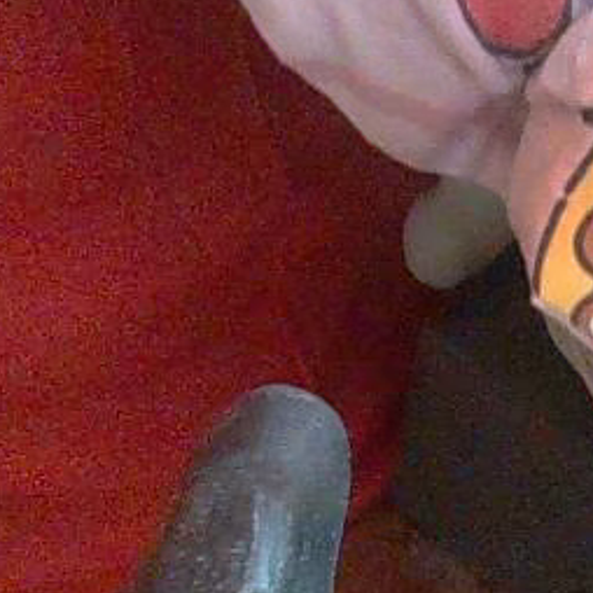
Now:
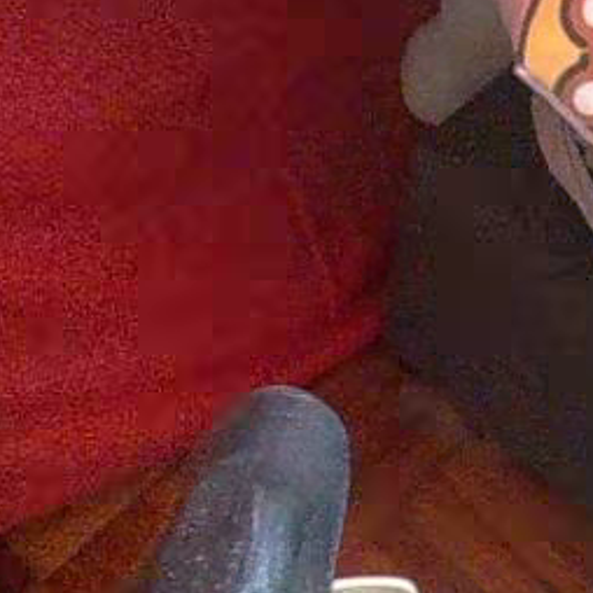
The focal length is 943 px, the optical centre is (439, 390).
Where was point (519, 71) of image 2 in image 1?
[535, 300]
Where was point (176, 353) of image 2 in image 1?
hidden
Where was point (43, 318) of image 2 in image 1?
[51, 511]
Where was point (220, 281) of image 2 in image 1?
hidden
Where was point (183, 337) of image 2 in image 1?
hidden
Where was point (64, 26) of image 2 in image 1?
[77, 239]
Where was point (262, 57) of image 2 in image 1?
[268, 243]
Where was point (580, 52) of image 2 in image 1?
out of view
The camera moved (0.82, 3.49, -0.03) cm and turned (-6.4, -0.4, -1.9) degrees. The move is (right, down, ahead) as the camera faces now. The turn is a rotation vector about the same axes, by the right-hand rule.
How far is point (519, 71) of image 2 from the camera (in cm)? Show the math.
Match in image 1: (535, 300)
Lens distortion: small
Corrected for the turn = (535, 300) rotated by (6.4, 0.4, 1.9) degrees = (548, 195)
Shift in y = 195 - 71 = 124 px
Pixels from centre = 195 - 390 = -195 px
Depth = (focal length × move down - pixels from centre × move ahead) / shift = (943 × 3.49 - (-195) × (-0.03)) / 124 = (3291.07 - 5.85) / 124 = 3285.22 / 124 = 26.5 cm
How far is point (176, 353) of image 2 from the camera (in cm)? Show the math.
Match in image 1: hidden, so can't triangulate
Depth by eye ≈ 51.4 cm
